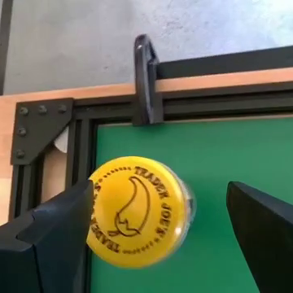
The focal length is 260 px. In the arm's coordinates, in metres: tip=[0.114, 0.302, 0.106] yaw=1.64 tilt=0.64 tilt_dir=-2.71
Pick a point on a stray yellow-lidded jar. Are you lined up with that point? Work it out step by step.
Stray yellow-lidded jar: pixel (135, 212)
Where the gripper would land if it went straight down: (156, 195)
Error right in the picture ≈ -0.010 m
Error up in the picture ≈ -0.007 m
Picture right, in the arm's axes = (cos(yaw), sin(yaw)) = (cos(1.64), sin(1.64)) = (-0.069, 0.998)
Picture up, in the arm's axes = (-sin(yaw), cos(yaw)) = (-0.998, -0.069)
Move = error right × picture right + error up × picture up = -0.010 × (-0.069, 0.998) + (-0.007) × (-0.998, -0.069) = (0.008, -0.009) m
Target = tip + move = (0.114, 0.302) + (0.008, -0.009) = (0.122, 0.293) m
Length of the move = √(0.008² + (-0.009)²) = 0.012 m
Lined up (within 0.02 m)? 0.012 < 0.02, so yes
